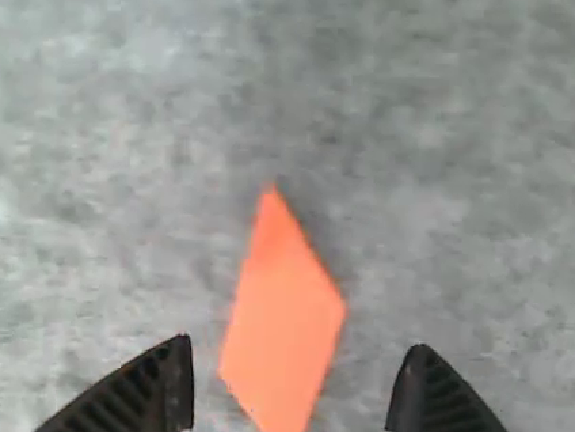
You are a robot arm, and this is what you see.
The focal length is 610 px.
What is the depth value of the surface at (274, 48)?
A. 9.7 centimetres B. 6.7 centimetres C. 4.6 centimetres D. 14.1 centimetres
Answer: D.
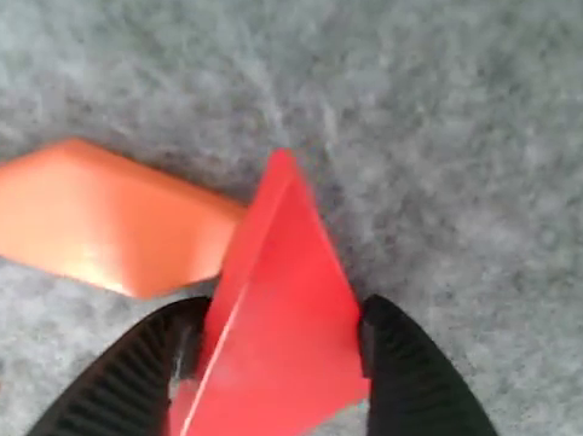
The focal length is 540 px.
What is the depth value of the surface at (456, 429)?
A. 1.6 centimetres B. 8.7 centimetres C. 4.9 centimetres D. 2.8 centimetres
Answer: B.
